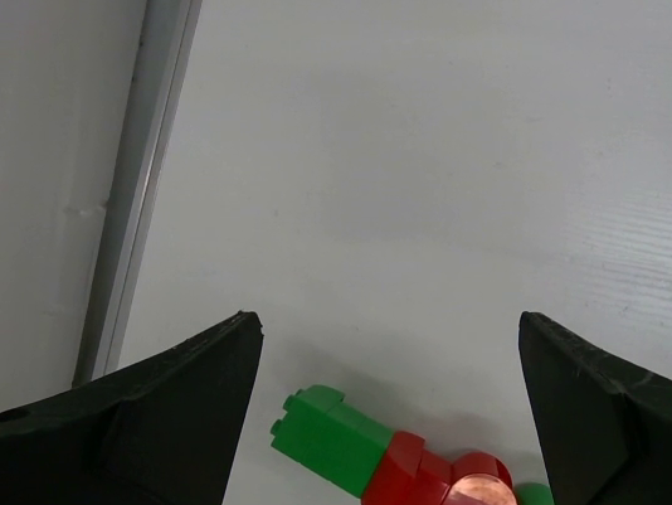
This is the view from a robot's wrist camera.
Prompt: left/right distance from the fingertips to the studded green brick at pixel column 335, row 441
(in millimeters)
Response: 32 millimeters to the left or so.

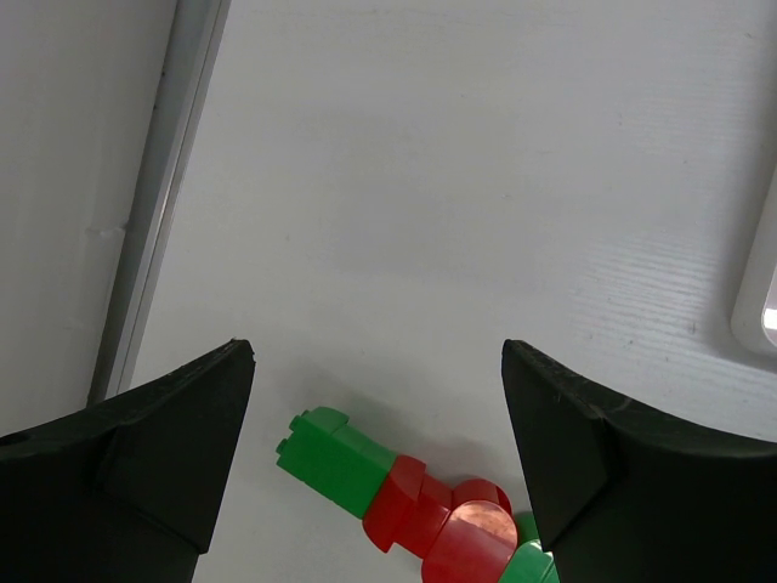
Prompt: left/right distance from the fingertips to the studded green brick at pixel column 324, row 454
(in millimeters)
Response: 31 millimeters to the left or so.

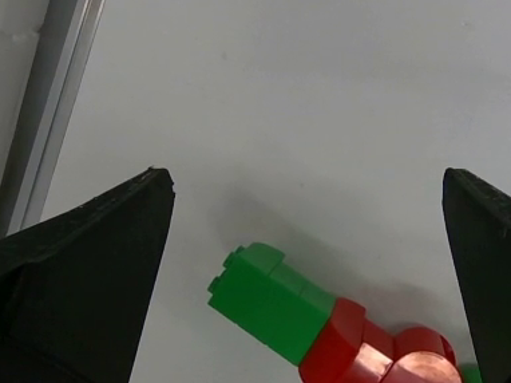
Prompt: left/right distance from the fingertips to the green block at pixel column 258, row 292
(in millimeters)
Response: 28 millimeters to the left or so.

